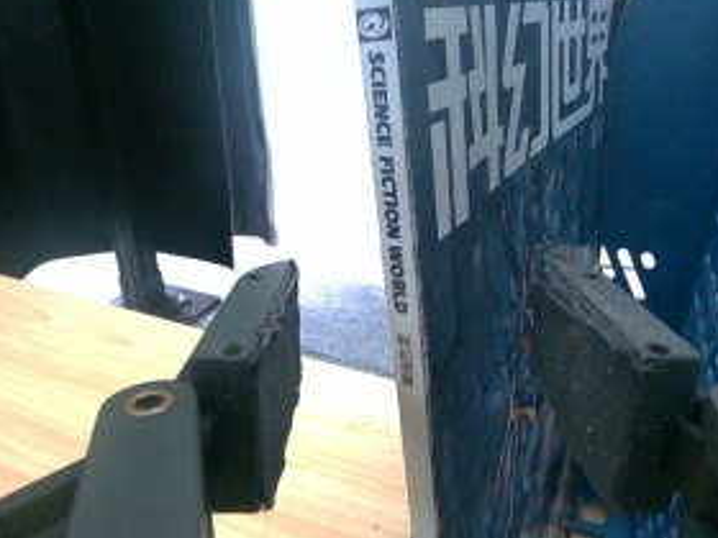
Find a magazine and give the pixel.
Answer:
(496, 221)

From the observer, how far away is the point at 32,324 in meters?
0.470

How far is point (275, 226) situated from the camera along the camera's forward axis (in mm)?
2044

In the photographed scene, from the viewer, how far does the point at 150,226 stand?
1536 mm

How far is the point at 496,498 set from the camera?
15.5 centimetres

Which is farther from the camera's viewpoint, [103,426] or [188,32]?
[188,32]

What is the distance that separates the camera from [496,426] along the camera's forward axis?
5.80 inches

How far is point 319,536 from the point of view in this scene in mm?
288

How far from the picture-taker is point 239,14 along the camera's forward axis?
1.679 metres

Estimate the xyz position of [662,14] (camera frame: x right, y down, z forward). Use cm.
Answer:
(12.1, -10.1, 21.7)

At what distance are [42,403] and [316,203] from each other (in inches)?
62.11

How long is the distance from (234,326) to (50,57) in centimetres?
151.1

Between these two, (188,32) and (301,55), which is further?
(301,55)

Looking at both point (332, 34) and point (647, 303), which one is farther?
point (332, 34)

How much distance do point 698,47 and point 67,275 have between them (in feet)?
5.597

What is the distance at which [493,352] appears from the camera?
12.5 centimetres

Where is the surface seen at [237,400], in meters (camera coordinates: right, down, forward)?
(-0.016, 0.017, 0.072)

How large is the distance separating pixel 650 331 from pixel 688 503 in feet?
0.073
